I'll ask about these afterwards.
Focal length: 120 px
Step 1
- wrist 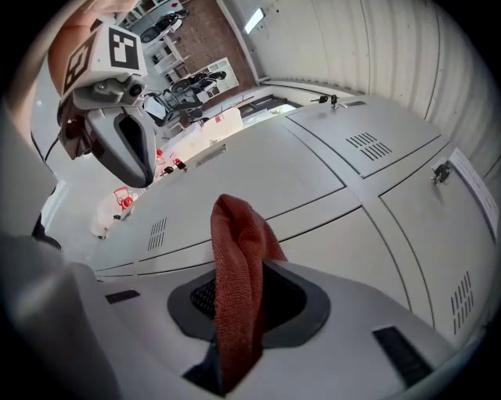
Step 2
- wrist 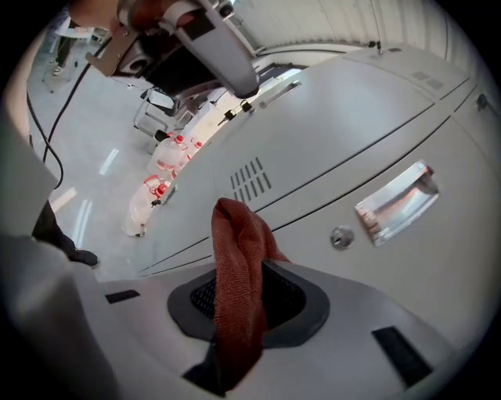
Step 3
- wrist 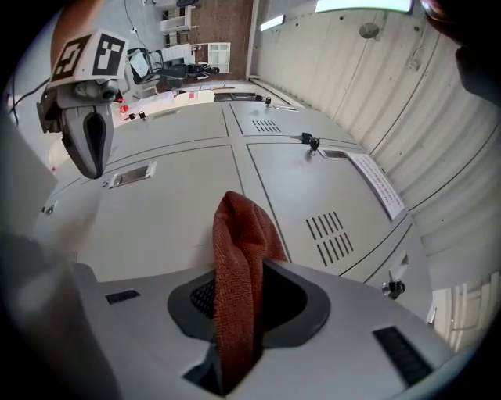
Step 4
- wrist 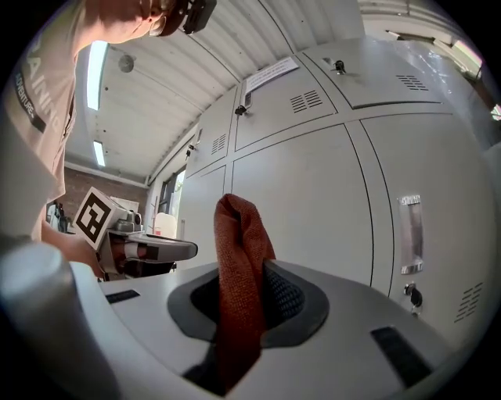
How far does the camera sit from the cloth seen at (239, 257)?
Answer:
Its depth is about 8.9 cm.
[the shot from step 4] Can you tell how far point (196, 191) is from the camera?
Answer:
Its depth is about 39.3 cm.
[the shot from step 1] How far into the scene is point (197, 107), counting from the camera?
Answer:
It's 132.5 cm away.
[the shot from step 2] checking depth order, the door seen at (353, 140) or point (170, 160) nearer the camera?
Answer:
The door seen at (353, 140).
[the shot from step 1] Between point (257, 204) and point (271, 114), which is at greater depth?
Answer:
Looks like point (271, 114).
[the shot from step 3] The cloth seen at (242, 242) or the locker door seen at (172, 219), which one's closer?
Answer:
The cloth sits closer.
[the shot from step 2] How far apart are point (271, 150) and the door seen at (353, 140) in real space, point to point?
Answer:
Somewhere around 11.2 cm.
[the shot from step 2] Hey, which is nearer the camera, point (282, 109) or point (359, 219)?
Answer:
Point (359, 219) is nearer the lens.
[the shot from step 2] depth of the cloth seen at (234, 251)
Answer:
I'd estimate 9.0 cm.
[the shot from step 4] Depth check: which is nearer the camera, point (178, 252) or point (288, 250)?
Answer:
Point (178, 252) is nearer the lens.
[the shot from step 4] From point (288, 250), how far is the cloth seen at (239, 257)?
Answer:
It comes to 12.3 cm.
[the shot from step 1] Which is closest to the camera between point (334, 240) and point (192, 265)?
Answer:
The nearer one is point (334, 240).
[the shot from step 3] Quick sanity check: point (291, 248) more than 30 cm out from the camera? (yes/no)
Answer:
No
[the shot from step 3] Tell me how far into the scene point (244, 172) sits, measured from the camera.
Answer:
About 18.5 cm from the camera.
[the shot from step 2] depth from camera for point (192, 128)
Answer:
111.6 cm, roughly.
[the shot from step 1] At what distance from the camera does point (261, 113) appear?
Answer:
Its depth is about 232.1 cm.
